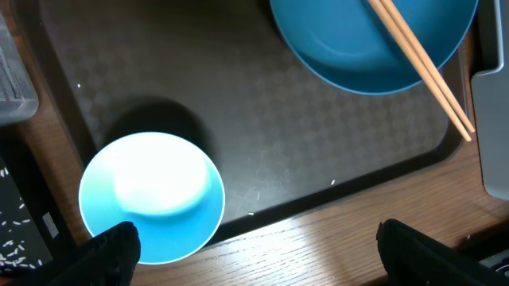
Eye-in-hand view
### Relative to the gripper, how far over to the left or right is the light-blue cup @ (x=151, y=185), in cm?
10.5 centimeters to the left, roughly.

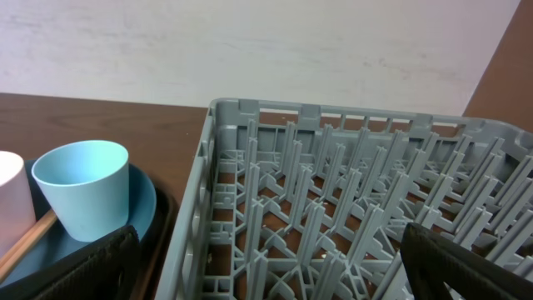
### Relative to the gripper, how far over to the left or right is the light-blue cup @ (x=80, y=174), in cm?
19.2 centimeters to the left, roughly.

